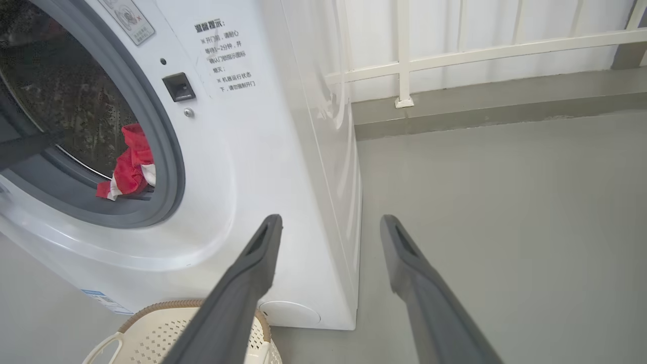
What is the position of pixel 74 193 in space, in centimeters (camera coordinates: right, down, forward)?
(-39.3, -1.6, 37.5)

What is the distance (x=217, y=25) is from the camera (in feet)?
0.53

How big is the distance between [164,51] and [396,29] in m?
1.03

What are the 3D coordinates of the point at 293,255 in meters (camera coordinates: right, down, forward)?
(-0.038, 0.067, 0.322)

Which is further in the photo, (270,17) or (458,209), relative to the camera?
(458,209)

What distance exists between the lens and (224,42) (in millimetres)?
168

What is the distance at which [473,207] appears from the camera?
0.66m

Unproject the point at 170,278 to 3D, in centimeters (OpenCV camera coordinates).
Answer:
(-25.8, 12.6, 41.3)

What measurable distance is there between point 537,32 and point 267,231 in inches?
51.61

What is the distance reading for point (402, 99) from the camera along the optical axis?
1.10m

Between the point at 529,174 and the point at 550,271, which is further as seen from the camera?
the point at 529,174

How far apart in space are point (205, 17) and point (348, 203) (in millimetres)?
349

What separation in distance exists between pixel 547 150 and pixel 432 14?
641 mm

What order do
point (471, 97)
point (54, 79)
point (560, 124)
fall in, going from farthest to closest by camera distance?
point (471, 97), point (560, 124), point (54, 79)

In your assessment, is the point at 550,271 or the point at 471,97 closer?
the point at 550,271

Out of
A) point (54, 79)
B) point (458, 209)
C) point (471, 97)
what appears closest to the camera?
point (54, 79)

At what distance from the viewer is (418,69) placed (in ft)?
3.33

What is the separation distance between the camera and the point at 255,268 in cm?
8.1

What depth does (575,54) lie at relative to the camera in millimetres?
933

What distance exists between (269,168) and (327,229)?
0.337 feet

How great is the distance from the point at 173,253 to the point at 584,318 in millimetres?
711

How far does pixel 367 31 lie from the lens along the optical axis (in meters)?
0.97

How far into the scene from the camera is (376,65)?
1051mm
